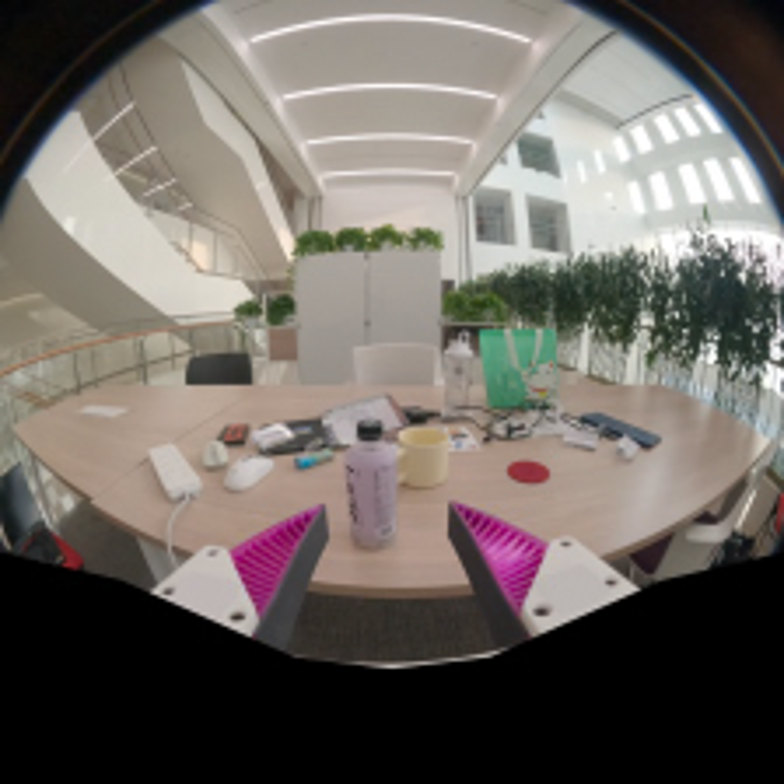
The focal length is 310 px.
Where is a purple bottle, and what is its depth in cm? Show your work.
Pixel: (372, 484)
Edges: (348, 484), (397, 484)
Apparent span = 397 - 348 = 49 px
Actual span: about 5.8 cm
Depth = focal length * actual span / apparent span = 310 * 5.8 / 49 = 36.7 cm
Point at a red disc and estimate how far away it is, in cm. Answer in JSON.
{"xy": [530, 467], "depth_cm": 57.0}
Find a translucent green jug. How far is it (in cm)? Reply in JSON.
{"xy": [516, 365], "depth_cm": 91.9}
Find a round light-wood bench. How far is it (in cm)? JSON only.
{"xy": [141, 428], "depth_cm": 73.9}
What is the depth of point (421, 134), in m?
4.593
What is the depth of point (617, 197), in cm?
358.0
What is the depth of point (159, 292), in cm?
290.4
